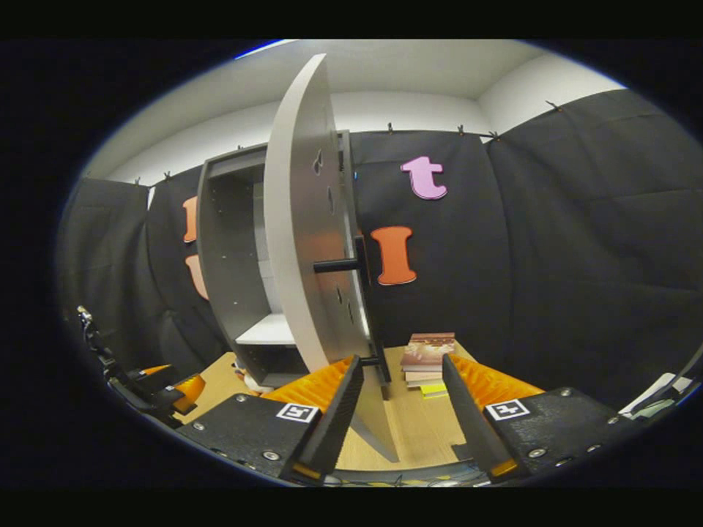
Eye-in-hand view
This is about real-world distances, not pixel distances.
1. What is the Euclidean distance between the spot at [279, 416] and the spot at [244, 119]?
Straight line: 162.0cm.
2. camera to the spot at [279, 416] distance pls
Looks like 6.7cm.
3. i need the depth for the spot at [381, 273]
Roughly 88.3cm.
